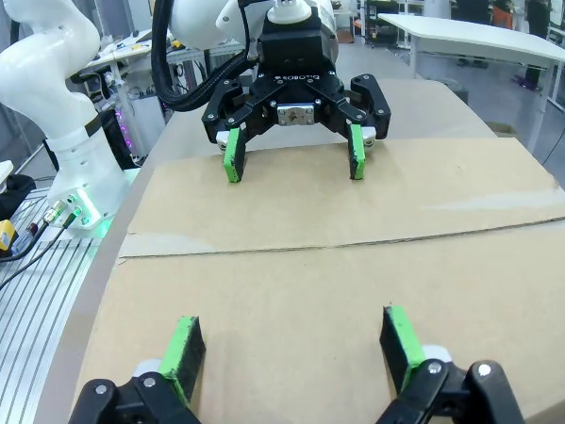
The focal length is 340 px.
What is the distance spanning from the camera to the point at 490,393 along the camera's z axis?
72 millimetres

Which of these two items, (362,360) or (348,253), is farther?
(348,253)

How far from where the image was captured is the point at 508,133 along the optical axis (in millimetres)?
1852

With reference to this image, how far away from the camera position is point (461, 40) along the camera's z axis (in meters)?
1.19

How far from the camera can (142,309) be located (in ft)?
0.56

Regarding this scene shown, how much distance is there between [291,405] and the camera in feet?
0.39

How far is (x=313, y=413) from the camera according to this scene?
117mm

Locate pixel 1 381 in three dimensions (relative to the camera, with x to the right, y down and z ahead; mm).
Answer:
(-435, 260, 350)

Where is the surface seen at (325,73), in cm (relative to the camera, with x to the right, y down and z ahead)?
(3.8, -12.1, 28.2)

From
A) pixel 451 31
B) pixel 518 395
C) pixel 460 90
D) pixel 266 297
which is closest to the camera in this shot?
pixel 518 395

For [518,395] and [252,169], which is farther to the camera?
[252,169]

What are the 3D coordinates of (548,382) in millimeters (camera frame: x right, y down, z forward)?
(121, 76, 107)

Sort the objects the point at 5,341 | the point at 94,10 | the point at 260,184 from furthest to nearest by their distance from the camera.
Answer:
the point at 94,10 → the point at 5,341 → the point at 260,184

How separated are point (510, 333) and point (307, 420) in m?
0.10

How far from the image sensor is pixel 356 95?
28.8 centimetres

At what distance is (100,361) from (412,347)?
0.448 ft

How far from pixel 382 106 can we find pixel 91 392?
0.27 meters

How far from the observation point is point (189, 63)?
2.02 meters

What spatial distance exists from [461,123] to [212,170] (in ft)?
1.52

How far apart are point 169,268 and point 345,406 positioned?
0.13 m

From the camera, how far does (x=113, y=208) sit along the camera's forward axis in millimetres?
616

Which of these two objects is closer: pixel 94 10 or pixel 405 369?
pixel 405 369

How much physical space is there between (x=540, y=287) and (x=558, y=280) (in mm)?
17
